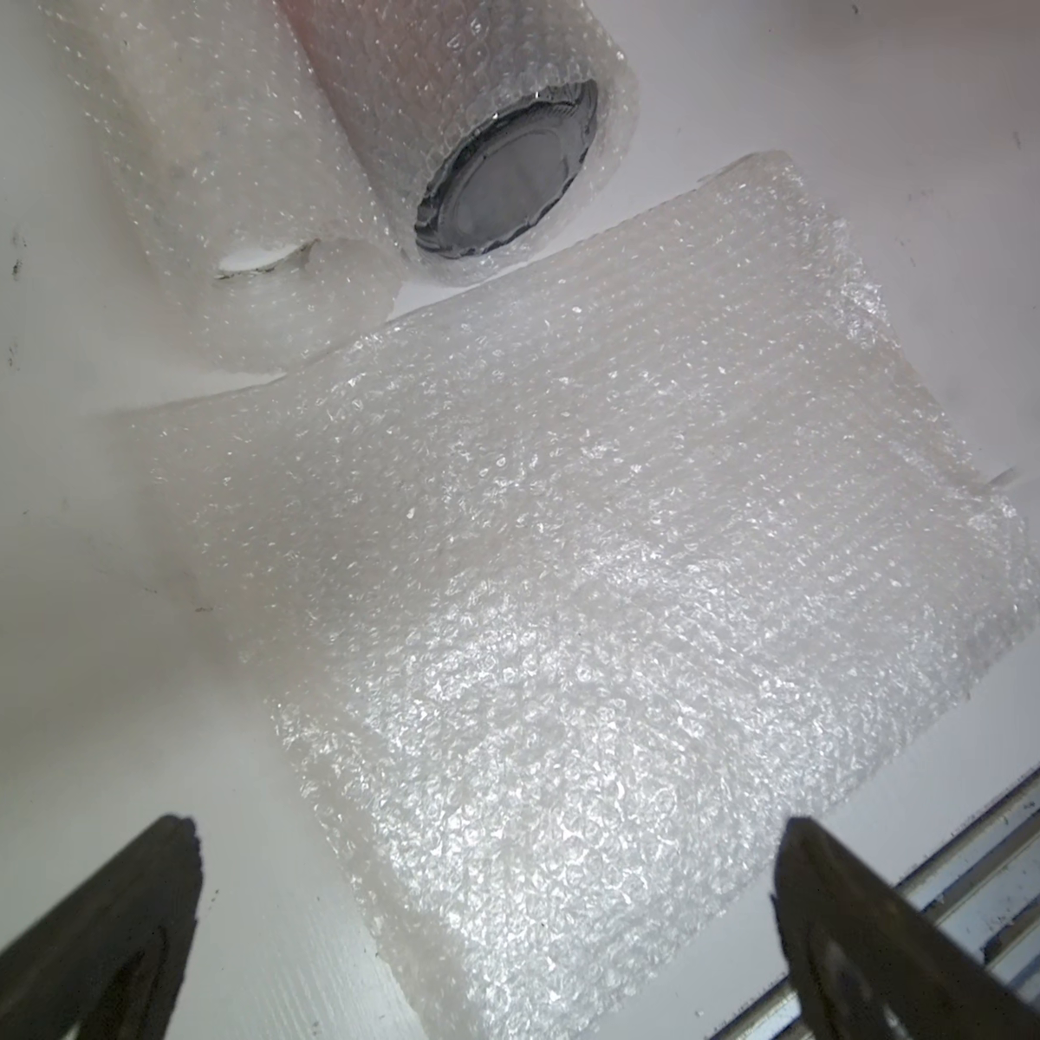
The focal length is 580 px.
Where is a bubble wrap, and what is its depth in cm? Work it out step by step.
Pixel: (614, 561)
Endpoints: (295, 757), (951, 428)
Span in pixels = √((951 − 295)² + (757 − 428)²) = 734 px
True span ≈ 39.2 cm
Depth = focal length × true span / span in pixels = 580 × 39.2 / 734 = 31.0 cm
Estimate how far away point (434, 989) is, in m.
0.240
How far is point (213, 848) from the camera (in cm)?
23.6
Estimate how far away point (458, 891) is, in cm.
24.8
